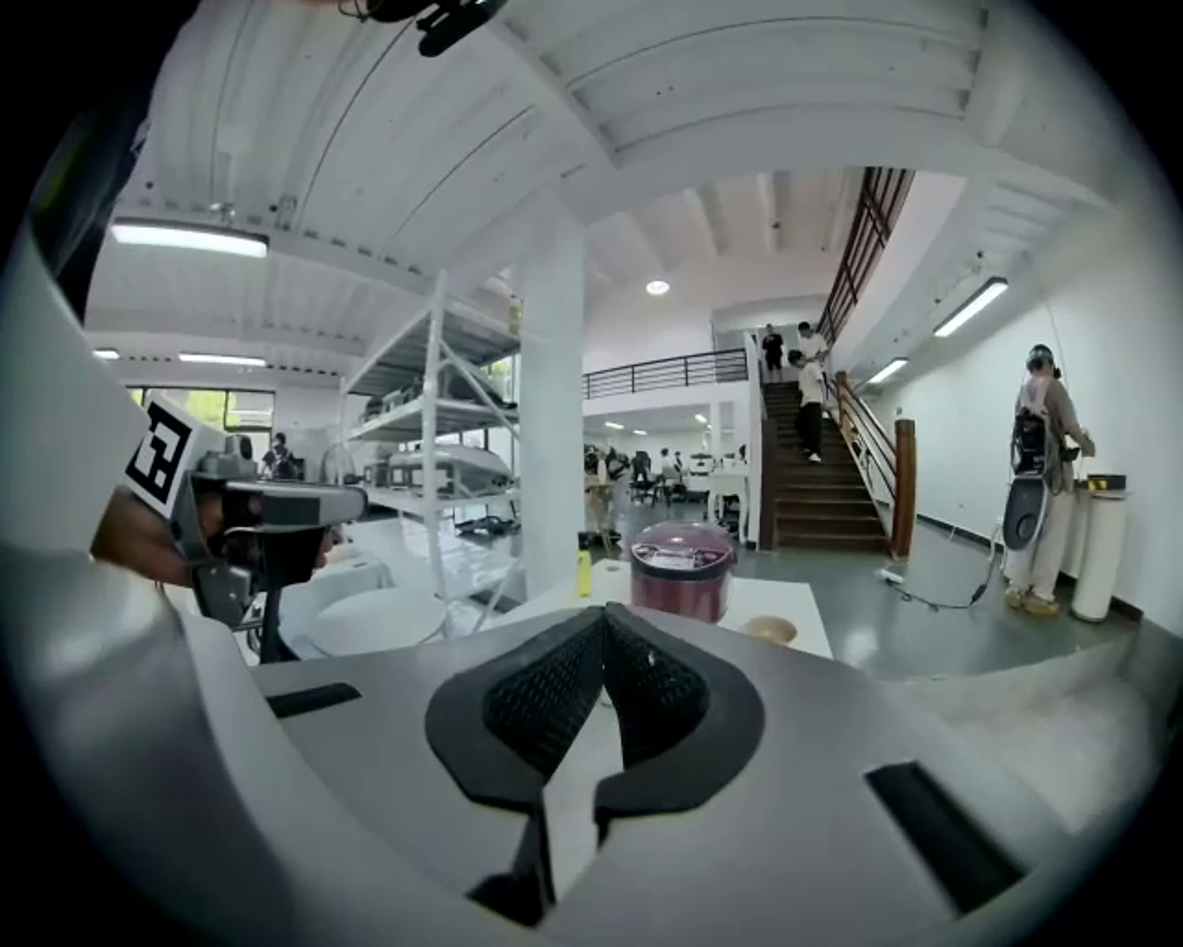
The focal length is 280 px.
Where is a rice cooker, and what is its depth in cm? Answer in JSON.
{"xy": [684, 570], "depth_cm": 53.1}
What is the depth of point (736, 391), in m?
6.084
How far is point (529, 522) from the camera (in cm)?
130.5
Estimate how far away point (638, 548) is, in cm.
63.6
